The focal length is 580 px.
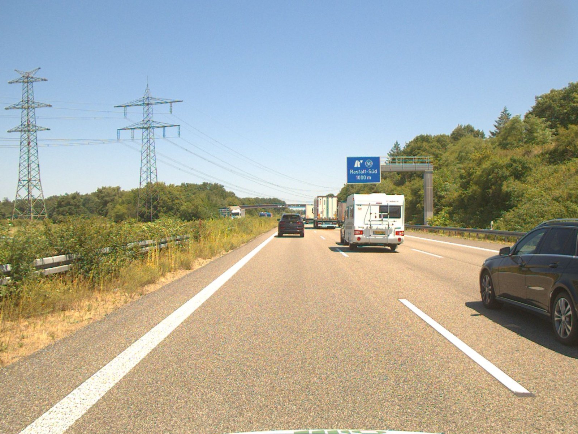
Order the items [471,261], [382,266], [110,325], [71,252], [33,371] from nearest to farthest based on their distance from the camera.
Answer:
[33,371] → [110,325] → [71,252] → [382,266] → [471,261]

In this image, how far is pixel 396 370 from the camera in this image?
228 inches

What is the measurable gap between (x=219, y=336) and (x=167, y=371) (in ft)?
5.30

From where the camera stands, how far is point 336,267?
17.5m

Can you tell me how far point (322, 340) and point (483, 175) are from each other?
5079cm

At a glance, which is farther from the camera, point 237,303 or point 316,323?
point 237,303

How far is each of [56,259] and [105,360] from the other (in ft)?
16.5

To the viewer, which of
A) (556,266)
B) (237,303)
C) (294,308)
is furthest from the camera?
(237,303)

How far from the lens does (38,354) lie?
650 centimetres

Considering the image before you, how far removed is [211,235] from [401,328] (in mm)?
18488

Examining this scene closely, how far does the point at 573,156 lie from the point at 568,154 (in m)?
3.83

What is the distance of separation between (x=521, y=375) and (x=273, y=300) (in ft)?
18.1

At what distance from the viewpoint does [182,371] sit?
18.6ft

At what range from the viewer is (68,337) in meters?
7.23

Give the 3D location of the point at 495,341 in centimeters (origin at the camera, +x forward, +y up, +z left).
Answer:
(721, -148, -258)

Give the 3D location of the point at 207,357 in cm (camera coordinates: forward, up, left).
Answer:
(632, -144, 87)

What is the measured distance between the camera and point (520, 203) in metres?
45.6

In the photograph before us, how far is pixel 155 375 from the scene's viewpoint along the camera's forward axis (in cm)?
570

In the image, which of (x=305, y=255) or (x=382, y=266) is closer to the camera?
(x=382, y=266)

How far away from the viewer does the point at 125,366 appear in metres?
5.94

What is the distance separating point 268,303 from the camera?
1022cm

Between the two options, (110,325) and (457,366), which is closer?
(457,366)

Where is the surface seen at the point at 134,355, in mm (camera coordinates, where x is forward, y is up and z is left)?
(6401, -1429, 1674)
